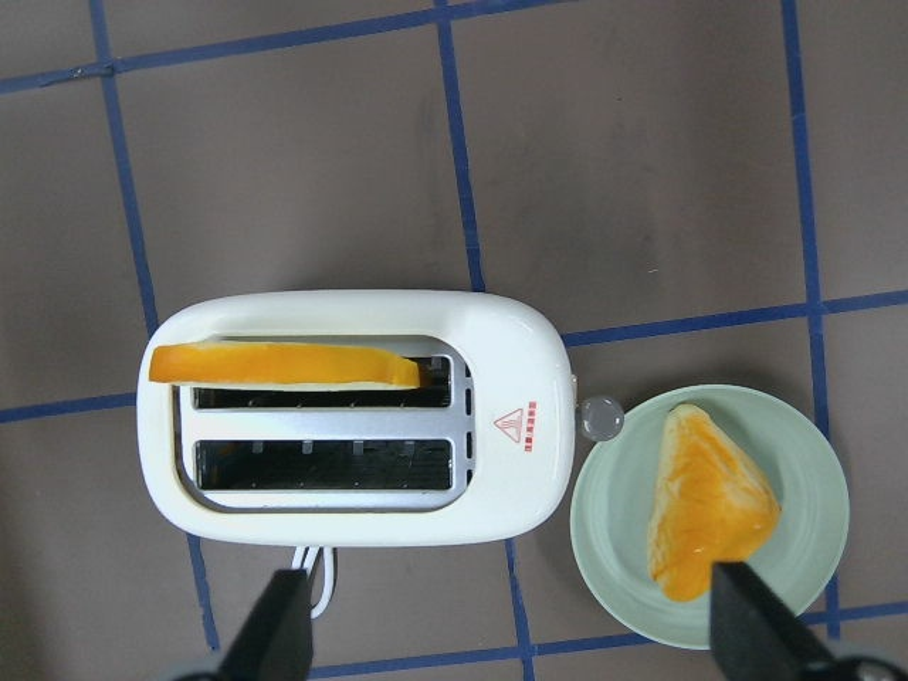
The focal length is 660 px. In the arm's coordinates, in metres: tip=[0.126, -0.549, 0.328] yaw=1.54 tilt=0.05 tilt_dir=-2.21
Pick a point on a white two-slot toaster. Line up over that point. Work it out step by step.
White two-slot toaster: pixel (458, 460)
Going straight down, the gripper lands at: (495, 438)
Error right in the picture: about -0.019 m
Error up in the picture: about -0.012 m
Picture right, in the arm's axes = (cos(yaw), sin(yaw)) = (cos(1.54), sin(1.54)) = (0.031, 1.000)
Picture up, in the arm's axes = (-sin(yaw), cos(yaw)) = (-1.000, 0.031)
Move = error right * picture right + error up * picture up = -0.019 * (0.031, 1.000) + (-0.012) * (-1.000, 0.031) = (0.011, -0.019) m
New position = tip + move = (0.126, -0.549) + (0.011, -0.019) = (0.137, -0.568) m
Length of the move = sqrt(0.011^2 + (-0.019)^2) = 0.022 m
Lined up to begin with (within 0.02 m)? 0.022 >= 0.02, so no
